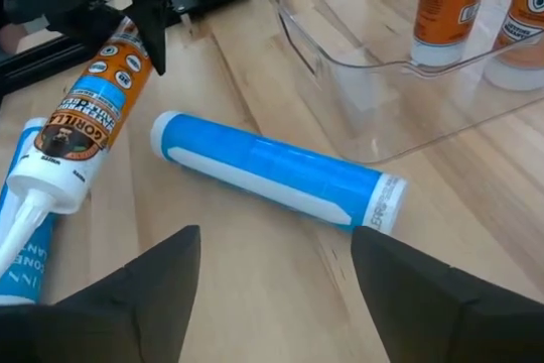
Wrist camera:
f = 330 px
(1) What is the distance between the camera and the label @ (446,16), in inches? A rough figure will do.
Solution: 11 inches.
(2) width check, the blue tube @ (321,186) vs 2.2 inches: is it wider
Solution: No.
